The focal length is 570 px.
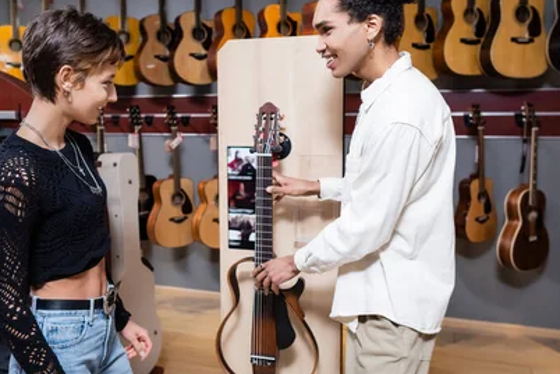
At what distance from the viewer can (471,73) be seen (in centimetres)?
320

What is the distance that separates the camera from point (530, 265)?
10.7 ft

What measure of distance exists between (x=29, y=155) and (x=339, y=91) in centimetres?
99

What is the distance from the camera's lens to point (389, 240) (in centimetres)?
145

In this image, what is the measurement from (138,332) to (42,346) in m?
0.39

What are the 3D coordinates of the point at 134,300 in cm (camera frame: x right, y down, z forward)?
(-59, 46, 229)

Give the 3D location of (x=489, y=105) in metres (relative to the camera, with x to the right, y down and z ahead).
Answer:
(1.21, -0.47, 3.37)

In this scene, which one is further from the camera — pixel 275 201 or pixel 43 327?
pixel 275 201

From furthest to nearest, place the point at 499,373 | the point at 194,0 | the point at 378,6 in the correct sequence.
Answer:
the point at 194,0, the point at 499,373, the point at 378,6

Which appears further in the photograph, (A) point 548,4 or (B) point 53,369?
(A) point 548,4

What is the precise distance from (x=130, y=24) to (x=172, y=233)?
144 centimetres

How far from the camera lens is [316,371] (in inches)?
75.4

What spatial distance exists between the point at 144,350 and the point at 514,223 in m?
2.39

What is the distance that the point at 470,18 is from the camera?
3.17 meters

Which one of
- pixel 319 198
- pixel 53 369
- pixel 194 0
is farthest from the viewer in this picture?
pixel 194 0

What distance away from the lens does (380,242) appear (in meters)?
1.38

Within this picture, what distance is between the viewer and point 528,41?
3.10m

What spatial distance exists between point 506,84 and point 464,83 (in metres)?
0.23

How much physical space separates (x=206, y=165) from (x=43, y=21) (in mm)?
2811

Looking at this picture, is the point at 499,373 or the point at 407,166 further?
the point at 499,373

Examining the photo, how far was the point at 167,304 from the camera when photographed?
12.9 feet

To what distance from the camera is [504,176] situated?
11.2 ft

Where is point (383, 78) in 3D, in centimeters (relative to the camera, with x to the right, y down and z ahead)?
(26, -27, 143)
